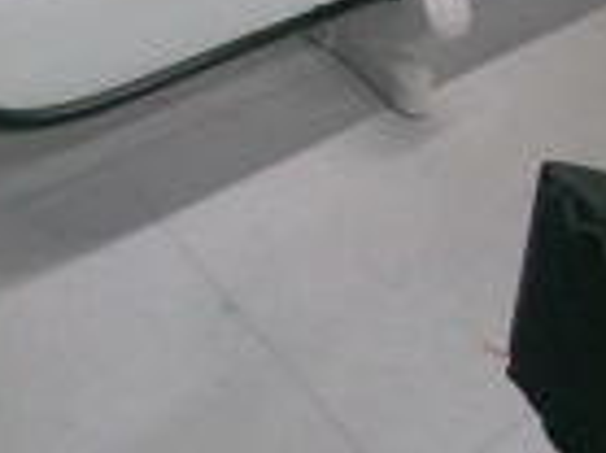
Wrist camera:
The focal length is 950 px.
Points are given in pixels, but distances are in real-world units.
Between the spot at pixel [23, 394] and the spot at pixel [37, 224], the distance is 3.9 centimeters.
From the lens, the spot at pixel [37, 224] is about 18.4 centimeters away.
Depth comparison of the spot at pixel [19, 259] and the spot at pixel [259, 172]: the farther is the spot at pixel [259, 172].
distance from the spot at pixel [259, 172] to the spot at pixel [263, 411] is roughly 6.0 centimeters
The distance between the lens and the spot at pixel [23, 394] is 15.9 centimeters.
